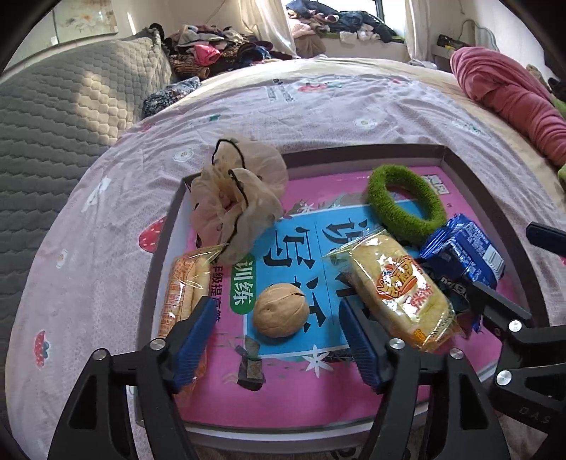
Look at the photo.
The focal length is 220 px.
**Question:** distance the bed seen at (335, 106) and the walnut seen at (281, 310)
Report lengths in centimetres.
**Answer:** About 34.4 cm.

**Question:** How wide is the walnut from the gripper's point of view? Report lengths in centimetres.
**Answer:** About 3.3 cm.

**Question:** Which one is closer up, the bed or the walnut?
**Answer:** The walnut.

